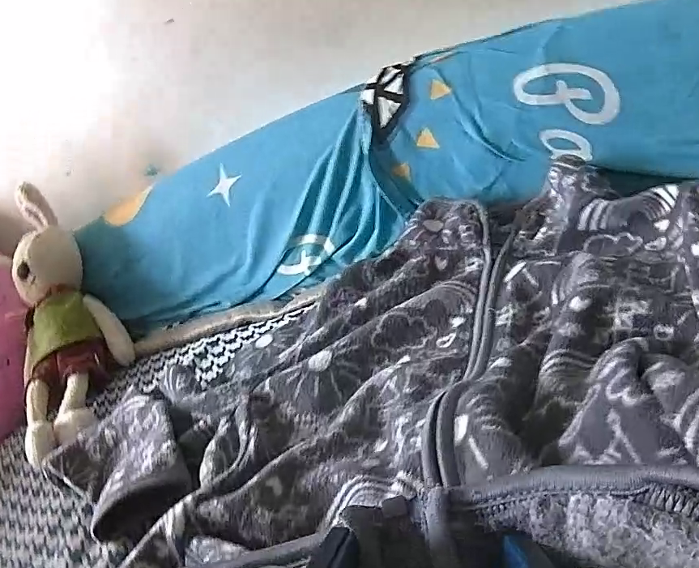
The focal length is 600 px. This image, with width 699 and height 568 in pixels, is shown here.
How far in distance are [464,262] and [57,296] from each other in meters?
0.503

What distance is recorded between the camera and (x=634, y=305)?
0.930 ft

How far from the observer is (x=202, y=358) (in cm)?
55.8

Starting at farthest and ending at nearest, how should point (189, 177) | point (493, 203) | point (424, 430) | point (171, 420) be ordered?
point (189, 177), point (493, 203), point (171, 420), point (424, 430)

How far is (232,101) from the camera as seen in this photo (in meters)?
0.652

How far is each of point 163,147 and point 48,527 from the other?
1.511ft

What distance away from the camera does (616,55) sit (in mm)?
408

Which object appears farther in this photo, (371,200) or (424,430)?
(371,200)

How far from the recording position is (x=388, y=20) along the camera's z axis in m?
0.546

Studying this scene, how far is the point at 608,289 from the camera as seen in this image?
11.77 inches

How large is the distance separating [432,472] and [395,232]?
318 millimetres

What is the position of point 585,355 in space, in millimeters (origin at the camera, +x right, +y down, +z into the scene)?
(112, 32, 273)

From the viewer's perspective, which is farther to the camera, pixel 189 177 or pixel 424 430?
pixel 189 177

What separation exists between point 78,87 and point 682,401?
792 mm

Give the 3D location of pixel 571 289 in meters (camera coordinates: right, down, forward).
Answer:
(0.123, 0.001, 0.325)

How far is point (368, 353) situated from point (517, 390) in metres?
0.126

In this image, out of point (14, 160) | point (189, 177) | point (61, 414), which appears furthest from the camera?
point (14, 160)

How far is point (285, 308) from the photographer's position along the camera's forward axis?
57.4 cm

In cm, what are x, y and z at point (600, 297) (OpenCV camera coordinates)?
(12.8, 0.4, 29.6)

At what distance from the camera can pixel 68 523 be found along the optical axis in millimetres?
427

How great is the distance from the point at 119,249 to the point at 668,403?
65.8 cm

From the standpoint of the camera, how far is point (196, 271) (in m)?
0.653

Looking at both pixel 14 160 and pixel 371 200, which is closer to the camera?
pixel 371 200
